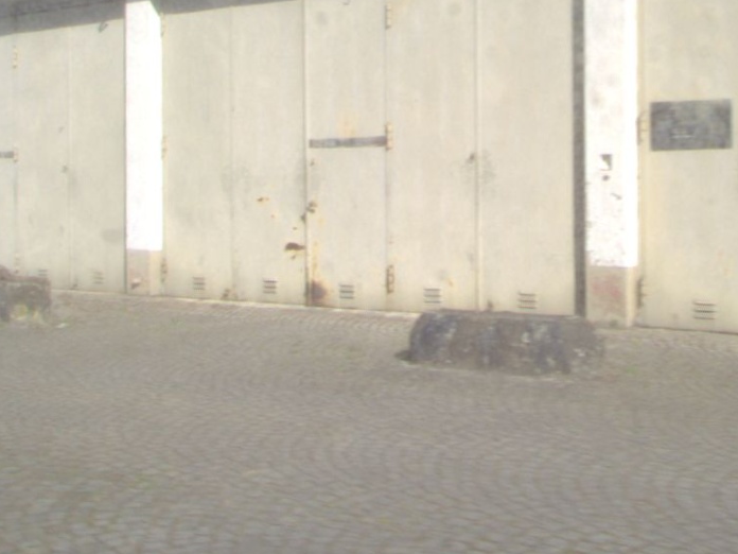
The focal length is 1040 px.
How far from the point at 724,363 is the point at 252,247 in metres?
5.68

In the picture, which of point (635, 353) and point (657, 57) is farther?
point (657, 57)

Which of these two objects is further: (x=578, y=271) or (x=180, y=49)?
(x=180, y=49)

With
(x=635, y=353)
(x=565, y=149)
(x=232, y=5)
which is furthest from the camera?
(x=232, y=5)

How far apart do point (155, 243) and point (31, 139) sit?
2704 millimetres

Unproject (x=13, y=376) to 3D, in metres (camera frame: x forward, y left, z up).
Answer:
(8.08, 2.68, -0.71)

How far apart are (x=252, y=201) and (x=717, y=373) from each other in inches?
232

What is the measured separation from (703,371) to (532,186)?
9.01ft

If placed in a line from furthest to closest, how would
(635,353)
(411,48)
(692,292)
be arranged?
(411,48) → (692,292) → (635,353)

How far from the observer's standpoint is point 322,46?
1122 cm

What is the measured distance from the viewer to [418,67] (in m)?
10.6

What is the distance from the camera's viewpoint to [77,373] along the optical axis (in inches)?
323

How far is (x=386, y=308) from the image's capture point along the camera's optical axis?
432 inches

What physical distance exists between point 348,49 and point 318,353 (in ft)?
11.8

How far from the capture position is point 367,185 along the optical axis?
36.1 ft

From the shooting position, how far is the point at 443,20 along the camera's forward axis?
10349 mm

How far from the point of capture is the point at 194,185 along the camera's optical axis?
1243 centimetres

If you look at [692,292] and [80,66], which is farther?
[80,66]

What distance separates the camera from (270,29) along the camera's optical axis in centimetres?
1162

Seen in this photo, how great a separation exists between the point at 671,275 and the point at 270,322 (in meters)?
4.08

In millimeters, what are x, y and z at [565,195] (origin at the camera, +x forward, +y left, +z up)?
(9769, -1869, 737)

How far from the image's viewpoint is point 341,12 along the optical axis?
11.0 m

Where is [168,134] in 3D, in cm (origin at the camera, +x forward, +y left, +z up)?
(1259, 242, 166)
